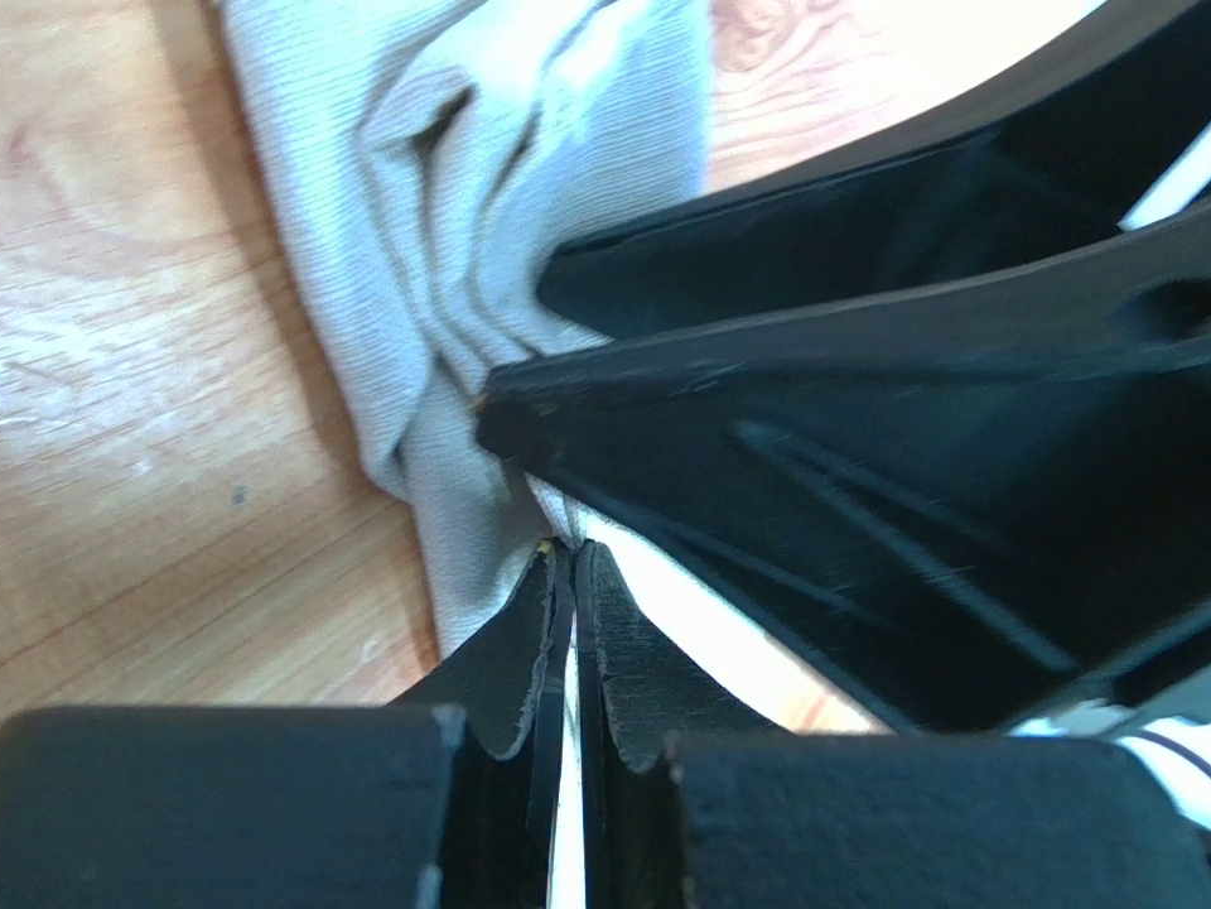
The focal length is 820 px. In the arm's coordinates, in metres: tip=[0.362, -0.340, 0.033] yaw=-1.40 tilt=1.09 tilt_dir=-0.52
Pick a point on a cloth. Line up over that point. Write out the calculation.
Cloth: at (479, 128)
Going straight down, the gripper lands at: (574, 567)
Offset right in the image ≈ -0.023 m
Offset up in the image ≈ 0.073 m
Image right, in the arm's axes = (cos(yaw), sin(yaw)) = (cos(-1.40), sin(-1.40)) = (0.170, -0.985)
Image up, in the arm's axes = (-sin(yaw), cos(yaw)) = (0.985, 0.170)
Move = offset right × image right + offset up × image up = -0.023 × (0.170, -0.985) + 0.073 × (0.985, 0.170) = (0.068, 0.035) m
Goal = tip + move = (0.362, -0.340) + (0.068, 0.035) = (0.430, -0.305) m
Length of the move = √(0.068² + 0.035²) = 0.076 m
Lined up to begin with (within 0.02 m)? 0.076 ≥ 0.02, so no
